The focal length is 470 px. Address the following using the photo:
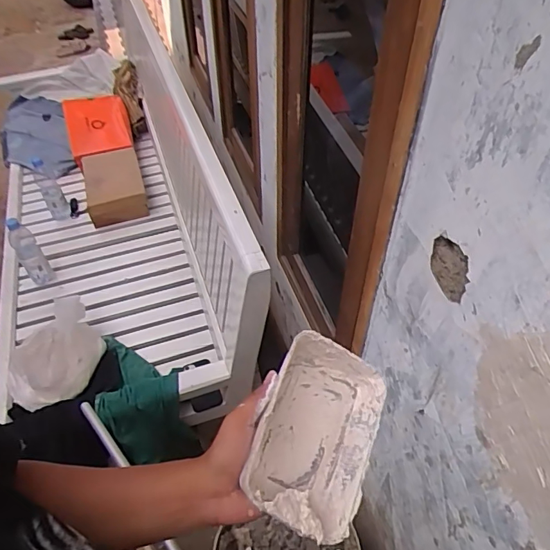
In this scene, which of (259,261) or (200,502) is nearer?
(200,502)

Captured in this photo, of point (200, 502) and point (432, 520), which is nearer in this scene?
point (200, 502)

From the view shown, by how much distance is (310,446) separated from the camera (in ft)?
1.544

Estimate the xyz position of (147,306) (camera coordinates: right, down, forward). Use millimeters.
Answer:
(-398, 97, 1457)

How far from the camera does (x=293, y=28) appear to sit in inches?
34.51

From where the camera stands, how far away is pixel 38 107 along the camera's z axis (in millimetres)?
2235

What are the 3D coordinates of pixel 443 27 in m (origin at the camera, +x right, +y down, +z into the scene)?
(0.158, -0.232, 0.438)

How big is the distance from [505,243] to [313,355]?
217 mm

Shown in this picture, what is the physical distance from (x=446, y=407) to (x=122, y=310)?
42.56 inches

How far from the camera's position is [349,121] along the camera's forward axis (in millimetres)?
2260

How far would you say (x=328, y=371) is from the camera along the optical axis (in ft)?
1.674

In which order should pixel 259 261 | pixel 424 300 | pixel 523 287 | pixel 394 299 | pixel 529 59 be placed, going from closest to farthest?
pixel 529 59 → pixel 523 287 → pixel 424 300 → pixel 394 299 → pixel 259 261

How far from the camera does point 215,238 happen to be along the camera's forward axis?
1743 millimetres

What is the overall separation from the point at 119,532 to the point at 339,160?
1.351 m

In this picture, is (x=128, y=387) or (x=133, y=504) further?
(x=128, y=387)

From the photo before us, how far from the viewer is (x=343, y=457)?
1.583ft

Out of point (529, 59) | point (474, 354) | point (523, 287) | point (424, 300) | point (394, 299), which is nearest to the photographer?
point (529, 59)

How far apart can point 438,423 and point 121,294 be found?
1125 millimetres

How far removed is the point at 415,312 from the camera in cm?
62.9

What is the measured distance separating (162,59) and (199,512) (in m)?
1.467

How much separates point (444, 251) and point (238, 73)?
2446mm

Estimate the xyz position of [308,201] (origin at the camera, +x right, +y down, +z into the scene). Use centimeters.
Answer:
(13.1, -28.6, 181.6)

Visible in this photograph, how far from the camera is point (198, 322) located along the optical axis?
1.406 m
